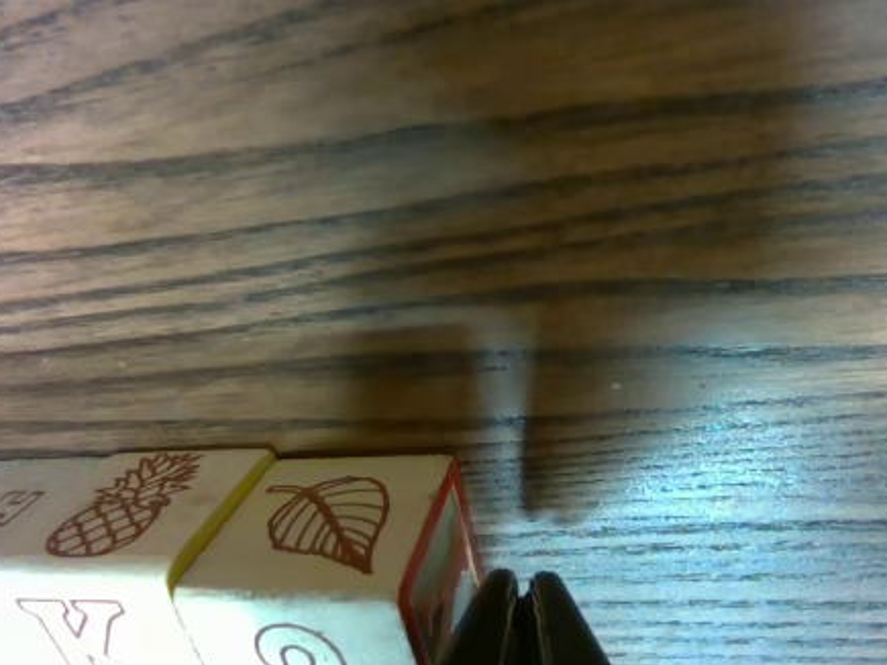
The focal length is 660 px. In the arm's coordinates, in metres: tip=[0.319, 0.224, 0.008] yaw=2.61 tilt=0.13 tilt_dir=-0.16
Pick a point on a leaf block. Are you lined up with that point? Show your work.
Leaf block: pixel (341, 535)
Where the gripper would land: (530, 538)
Gap right in the image ≈ -0.023 m
Gap up in the image ≈ 0.014 m
Image right, in the arm's axes = (cos(yaw), sin(yaw)) = (cos(2.61), sin(2.61)) = (-0.862, 0.507)
Image up, in the arm's axes = (-sin(yaw), cos(yaw)) = (-0.507, -0.862)
Move = gap right × image right + gap up × image up = -0.023 × (-0.862, 0.507) + 0.014 × (-0.507, -0.862) = (0.013, -0.024) m
Goal = tip + move = (0.319, 0.224) + (0.013, -0.024) = (0.332, 0.200) m
Distance to move = √(0.013² + (-0.024)²) = 0.027 m
Lined up (within 0.02 m)? 0.027 ≥ 0.02, so no
